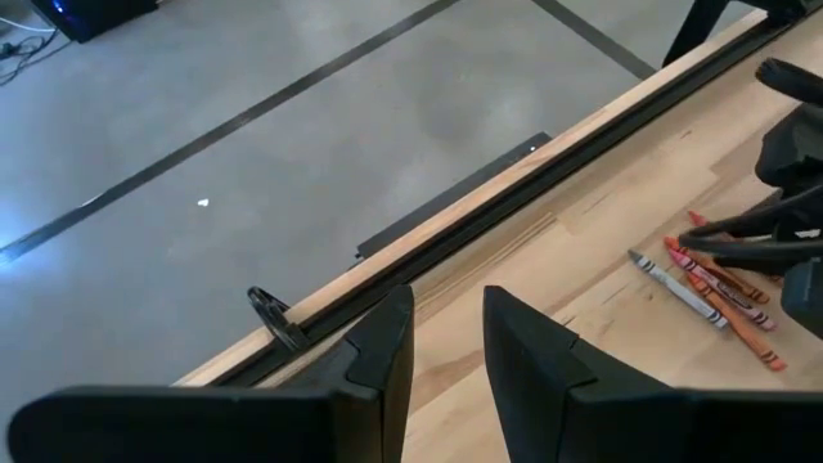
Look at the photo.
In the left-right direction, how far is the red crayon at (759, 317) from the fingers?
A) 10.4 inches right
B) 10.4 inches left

A

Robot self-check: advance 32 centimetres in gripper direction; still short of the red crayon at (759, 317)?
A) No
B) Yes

A

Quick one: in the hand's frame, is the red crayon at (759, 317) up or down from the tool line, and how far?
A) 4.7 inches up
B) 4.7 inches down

B

